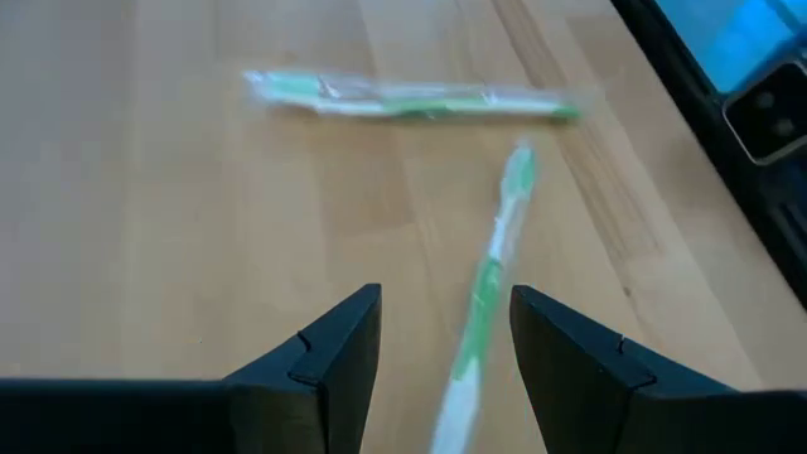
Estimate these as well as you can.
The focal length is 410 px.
To bring the jaws onto the toothbrush at (463, 391) vertically in the wrist view, the gripper should travel 71mm down.
Measured sideways from the fingers, the position of the toothbrush at (463, 391) is 14mm right.
The fingertips would come level with the toothbrush at (463, 391) after a forward move of 47mm.
